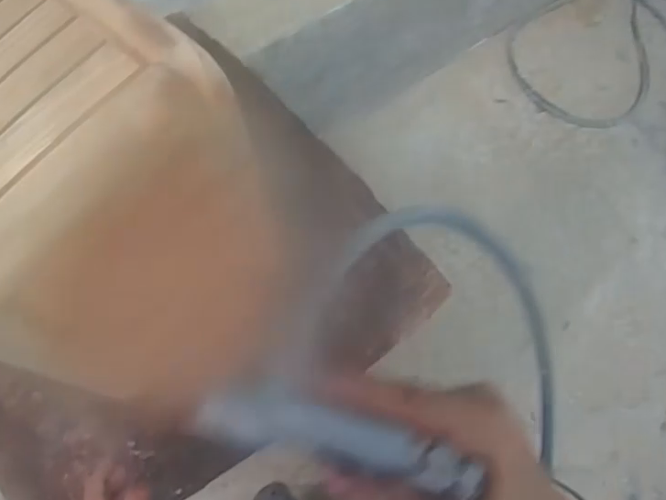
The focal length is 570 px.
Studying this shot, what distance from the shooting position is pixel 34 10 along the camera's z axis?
1.422ft

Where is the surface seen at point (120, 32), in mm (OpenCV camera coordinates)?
(-163, -181, 411)

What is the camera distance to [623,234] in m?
1.480

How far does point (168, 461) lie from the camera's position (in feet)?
2.268

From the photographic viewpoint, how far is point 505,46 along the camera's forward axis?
177.4cm

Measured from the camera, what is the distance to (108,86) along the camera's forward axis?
1.291ft

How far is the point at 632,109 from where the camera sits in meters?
1.679

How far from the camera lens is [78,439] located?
73.8 cm

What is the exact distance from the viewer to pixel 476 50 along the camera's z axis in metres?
1.756

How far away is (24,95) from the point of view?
0.398m
